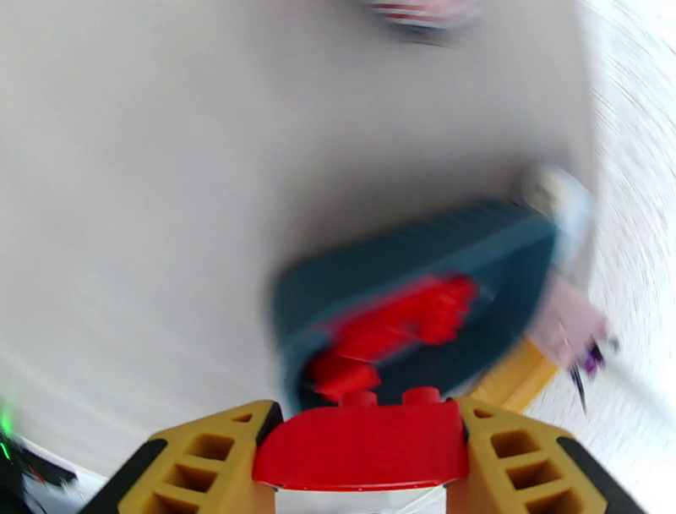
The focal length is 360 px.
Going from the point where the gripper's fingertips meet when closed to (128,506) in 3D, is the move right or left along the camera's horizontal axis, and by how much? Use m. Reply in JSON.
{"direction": "left", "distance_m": 0.039}

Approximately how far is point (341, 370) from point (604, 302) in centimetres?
62.4

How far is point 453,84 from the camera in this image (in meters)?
0.21

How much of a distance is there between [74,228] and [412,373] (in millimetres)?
294

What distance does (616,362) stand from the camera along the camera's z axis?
66.2 centimetres

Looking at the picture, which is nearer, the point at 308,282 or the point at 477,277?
the point at 308,282

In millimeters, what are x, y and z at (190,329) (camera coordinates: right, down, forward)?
(-102, 51, 210)

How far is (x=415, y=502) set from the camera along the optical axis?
62.4 cm

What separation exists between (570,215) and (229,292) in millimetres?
284

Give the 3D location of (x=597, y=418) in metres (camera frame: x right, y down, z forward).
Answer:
(0.646, 0.435, 0.653)

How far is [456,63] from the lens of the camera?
20.2 cm

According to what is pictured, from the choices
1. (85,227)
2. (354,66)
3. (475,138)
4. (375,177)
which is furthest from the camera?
(475,138)

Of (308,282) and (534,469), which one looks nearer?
(534,469)

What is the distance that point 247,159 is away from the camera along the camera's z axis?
17.6 centimetres

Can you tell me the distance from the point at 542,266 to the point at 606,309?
0.50 metres

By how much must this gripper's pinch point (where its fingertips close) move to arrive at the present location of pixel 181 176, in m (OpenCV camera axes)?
(-0.087, -0.086, 0.072)

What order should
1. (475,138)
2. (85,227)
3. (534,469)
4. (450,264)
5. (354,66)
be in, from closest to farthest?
(534,469) → (85,227) → (354,66) → (450,264) → (475,138)

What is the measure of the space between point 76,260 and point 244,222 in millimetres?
104

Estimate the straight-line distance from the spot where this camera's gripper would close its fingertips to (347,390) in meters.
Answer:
0.18

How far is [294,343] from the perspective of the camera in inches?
6.51

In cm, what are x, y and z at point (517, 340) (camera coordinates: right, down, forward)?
(16.7, 8.9, 31.3)

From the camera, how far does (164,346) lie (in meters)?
0.20

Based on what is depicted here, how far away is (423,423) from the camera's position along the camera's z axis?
66 mm

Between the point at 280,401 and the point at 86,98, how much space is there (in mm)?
270

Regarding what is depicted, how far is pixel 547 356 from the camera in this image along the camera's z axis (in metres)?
0.36

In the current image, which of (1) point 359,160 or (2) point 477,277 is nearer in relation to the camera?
(1) point 359,160

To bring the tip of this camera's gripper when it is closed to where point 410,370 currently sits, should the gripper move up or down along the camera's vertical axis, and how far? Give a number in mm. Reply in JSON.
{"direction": "down", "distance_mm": 64}
